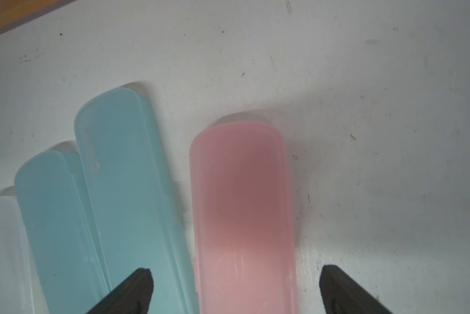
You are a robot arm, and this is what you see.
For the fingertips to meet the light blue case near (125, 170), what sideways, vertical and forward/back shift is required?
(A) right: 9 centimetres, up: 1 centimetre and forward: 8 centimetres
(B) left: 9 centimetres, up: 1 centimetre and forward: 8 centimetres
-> B
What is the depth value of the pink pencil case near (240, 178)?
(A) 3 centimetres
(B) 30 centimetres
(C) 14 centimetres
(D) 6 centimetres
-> C
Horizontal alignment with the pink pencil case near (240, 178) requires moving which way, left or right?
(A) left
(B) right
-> B
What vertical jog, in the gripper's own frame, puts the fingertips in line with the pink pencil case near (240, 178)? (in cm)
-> up: 2 centimetres
